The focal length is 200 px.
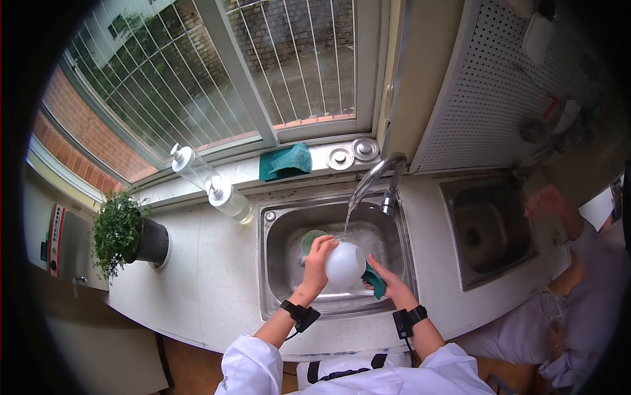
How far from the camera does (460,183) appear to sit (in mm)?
719

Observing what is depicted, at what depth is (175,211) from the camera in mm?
720

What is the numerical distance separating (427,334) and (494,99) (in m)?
0.567

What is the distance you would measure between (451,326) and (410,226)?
1.237 feet

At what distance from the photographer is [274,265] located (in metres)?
0.793

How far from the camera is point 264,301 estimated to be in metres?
0.578

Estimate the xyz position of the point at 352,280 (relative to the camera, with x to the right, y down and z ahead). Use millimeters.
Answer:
(52, 191, 488)

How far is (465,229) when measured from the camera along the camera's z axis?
0.783m

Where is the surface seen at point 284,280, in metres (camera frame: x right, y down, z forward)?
(-0.188, 0.296, 0.754)

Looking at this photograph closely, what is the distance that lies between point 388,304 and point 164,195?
0.956 meters

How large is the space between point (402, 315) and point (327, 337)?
0.888 ft

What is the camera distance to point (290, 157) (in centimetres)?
56.1

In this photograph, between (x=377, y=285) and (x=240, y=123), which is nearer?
(x=377, y=285)

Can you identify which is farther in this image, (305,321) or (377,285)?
(377,285)

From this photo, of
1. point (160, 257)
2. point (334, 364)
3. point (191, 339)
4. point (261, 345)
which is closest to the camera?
point (261, 345)

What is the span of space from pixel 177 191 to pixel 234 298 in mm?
476

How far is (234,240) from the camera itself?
657 mm

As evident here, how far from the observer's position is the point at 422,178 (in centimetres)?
66.8

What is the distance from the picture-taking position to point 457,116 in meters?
0.383

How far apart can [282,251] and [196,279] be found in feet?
1.266

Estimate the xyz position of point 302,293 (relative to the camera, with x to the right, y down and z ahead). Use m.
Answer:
(-0.067, 0.198, 0.425)

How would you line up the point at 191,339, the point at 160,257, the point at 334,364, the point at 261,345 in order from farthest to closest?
1. the point at 160,257
2. the point at 191,339
3. the point at 334,364
4. the point at 261,345
